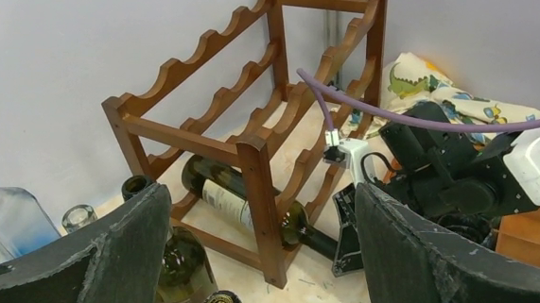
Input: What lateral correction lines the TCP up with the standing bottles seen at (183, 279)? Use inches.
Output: 3.0 inches left
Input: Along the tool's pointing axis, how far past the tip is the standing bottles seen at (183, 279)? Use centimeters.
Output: 7.3 centimeters
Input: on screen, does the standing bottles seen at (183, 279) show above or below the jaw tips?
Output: below
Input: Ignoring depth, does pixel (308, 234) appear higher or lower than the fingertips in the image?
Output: lower
